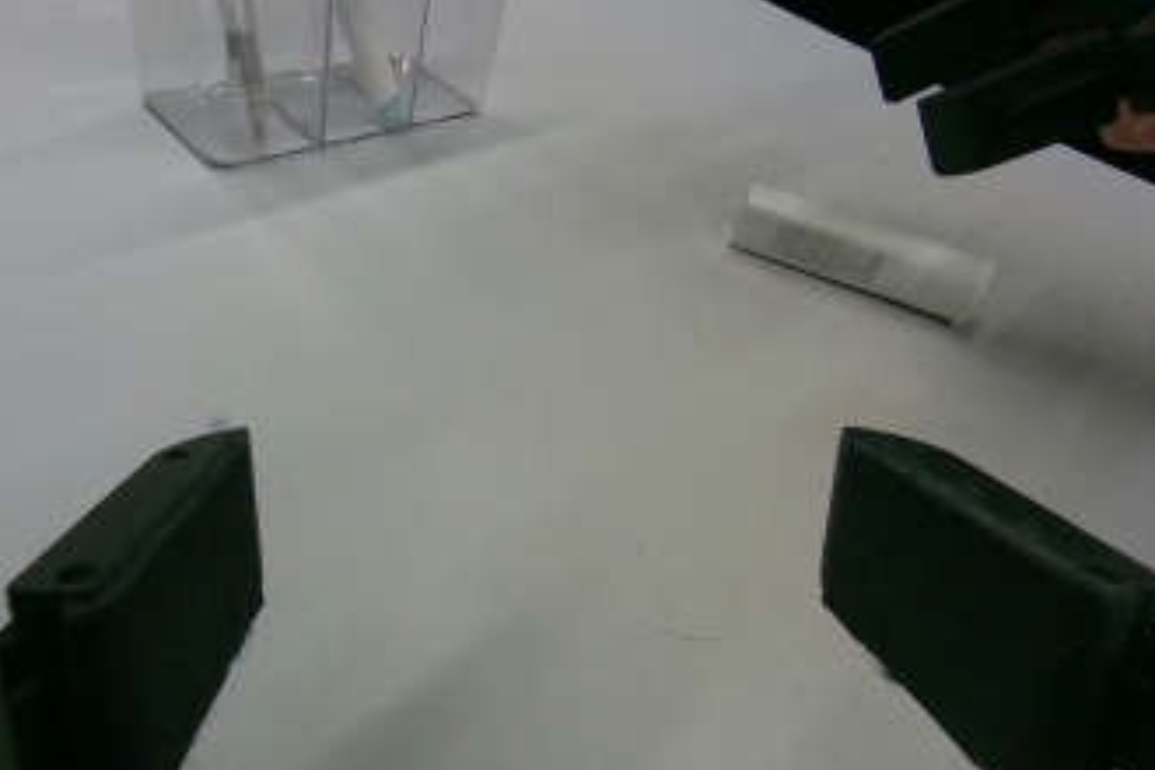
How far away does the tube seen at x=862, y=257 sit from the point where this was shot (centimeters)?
About 27.4 centimeters from the camera.

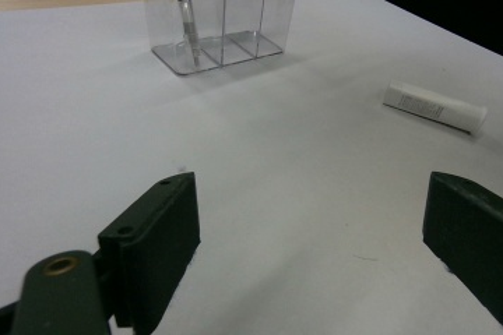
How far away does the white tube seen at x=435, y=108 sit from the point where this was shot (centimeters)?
About 27.7 centimeters from the camera.

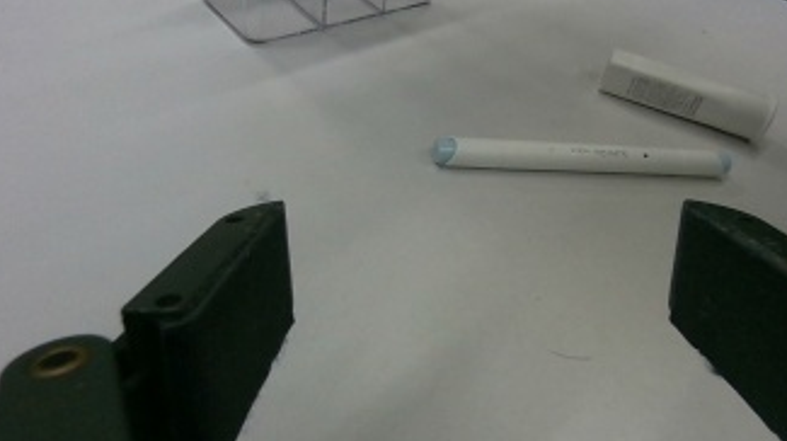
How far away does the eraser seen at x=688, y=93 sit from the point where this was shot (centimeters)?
About 28.0 centimeters from the camera.

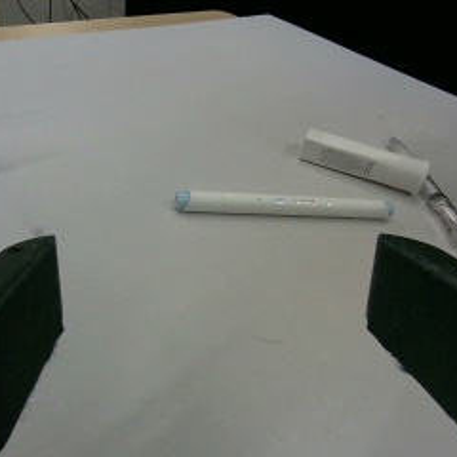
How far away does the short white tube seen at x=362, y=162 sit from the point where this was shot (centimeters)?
About 30.3 centimeters from the camera.

